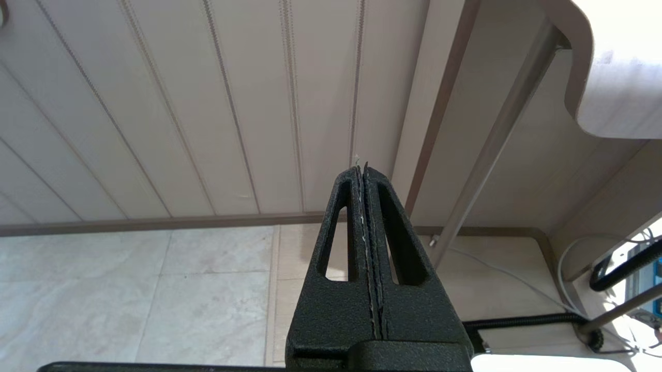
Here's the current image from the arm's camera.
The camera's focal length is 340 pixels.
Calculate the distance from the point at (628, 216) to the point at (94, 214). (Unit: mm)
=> About 1374 mm.
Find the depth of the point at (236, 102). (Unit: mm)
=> The camera is 690 mm from the point at (236, 102).
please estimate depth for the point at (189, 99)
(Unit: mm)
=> The depth is 684 mm.
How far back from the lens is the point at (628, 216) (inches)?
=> That's 29 in.
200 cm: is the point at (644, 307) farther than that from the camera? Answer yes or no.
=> No.
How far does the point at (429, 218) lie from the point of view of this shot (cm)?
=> Looks like 95 cm.
